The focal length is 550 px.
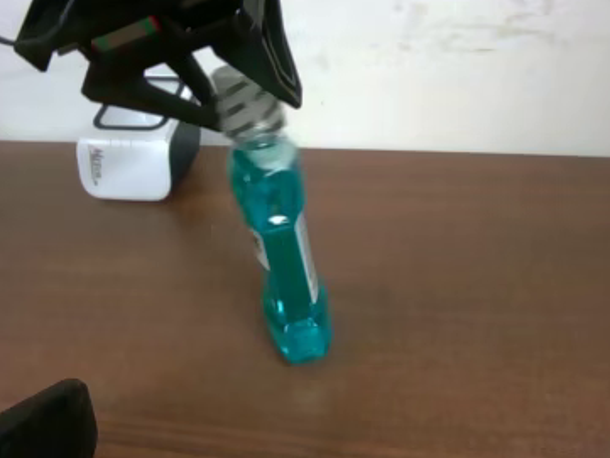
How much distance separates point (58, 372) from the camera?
353 millimetres

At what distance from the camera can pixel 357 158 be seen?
2.004 feet

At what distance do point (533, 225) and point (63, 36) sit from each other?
392mm

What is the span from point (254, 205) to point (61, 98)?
0.48m

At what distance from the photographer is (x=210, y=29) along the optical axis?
209mm

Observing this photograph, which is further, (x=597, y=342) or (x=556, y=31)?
(x=556, y=31)

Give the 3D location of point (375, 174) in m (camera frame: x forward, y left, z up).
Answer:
(0.570, -0.075, 0.057)

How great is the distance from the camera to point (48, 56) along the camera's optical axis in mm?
226

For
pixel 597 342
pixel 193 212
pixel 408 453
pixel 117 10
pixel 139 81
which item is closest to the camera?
pixel 117 10

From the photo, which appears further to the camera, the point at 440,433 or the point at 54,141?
the point at 54,141

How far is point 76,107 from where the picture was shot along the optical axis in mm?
664

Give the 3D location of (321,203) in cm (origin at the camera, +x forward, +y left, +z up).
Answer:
(52.1, -1.7, 2.4)

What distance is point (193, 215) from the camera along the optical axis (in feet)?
1.69

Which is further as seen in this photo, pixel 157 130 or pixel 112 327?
pixel 157 130

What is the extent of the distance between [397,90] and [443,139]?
0.254ft

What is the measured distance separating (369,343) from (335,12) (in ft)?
1.18

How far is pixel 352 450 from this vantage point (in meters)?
0.29

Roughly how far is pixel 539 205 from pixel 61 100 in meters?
0.55

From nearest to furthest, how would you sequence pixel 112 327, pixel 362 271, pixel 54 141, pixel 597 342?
pixel 597 342
pixel 112 327
pixel 362 271
pixel 54 141

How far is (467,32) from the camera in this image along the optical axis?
54.2 centimetres

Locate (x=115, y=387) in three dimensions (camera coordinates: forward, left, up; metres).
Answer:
(0.339, 0.111, -0.094)

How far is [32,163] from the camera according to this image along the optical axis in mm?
636

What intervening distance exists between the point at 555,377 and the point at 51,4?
323mm
